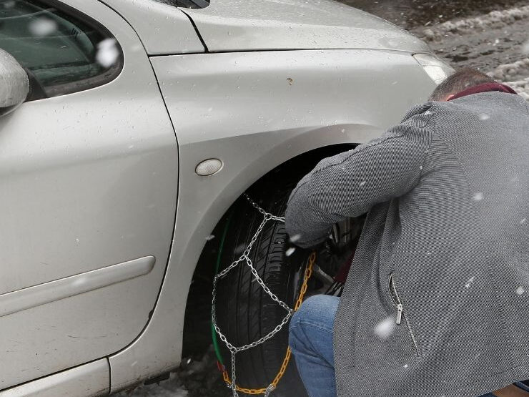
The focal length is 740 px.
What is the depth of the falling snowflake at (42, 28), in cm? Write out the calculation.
Opposite edges: (28, 27), (56, 27)
Actual size ≈ 7.1 cm
Size in the image = 56 - 28 = 28 px
Distance = focal length · actual size / size in the image = 740 · 7.1 / 28 = 187.6 cm
